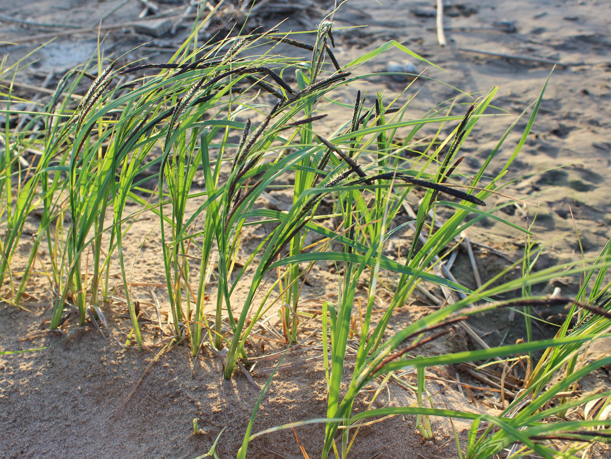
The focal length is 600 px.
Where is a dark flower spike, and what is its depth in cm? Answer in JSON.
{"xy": [421, 184], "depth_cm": 48.4}
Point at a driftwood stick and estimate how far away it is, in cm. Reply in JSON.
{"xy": [522, 57], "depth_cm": 139.8}
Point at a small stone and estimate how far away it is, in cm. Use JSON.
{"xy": [153, 27], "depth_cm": 153.0}
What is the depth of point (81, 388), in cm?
61.4
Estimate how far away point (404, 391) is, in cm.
63.7
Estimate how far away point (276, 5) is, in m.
1.624
